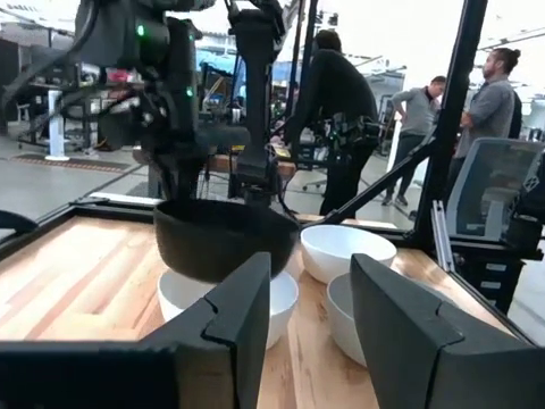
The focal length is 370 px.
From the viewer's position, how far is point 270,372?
1.228 ft

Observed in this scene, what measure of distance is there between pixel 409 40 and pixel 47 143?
17.204ft

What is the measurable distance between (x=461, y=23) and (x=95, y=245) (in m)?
0.779

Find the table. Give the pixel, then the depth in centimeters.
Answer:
(53, 273), 51.9 centimeters

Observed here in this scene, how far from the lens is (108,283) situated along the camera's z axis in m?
0.511

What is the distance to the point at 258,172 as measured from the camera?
718 millimetres

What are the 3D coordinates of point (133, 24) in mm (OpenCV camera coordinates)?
(-119, -155, 318)

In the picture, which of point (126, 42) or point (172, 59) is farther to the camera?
point (172, 59)

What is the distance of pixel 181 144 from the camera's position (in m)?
0.387

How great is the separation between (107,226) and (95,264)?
171 mm

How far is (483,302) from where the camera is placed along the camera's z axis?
22.68 inches

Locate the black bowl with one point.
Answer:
(224, 232)

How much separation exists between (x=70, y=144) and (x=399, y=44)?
481.6 centimetres

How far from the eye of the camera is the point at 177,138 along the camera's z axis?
0.383 m

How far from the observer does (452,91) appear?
71.3 cm

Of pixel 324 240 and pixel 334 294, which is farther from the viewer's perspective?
pixel 324 240

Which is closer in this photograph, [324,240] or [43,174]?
[324,240]

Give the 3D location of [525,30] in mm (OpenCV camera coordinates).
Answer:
(2913, -2009, 4121)

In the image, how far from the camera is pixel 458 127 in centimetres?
72.9
